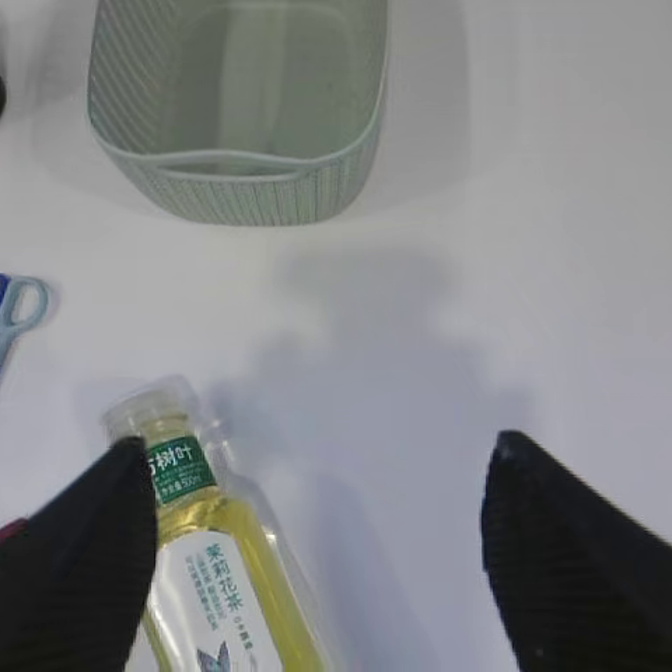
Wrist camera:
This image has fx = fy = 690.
Input: Is the bottle @ (221,612) within a radius of 10 in around the gripper fingertips?
Output: yep
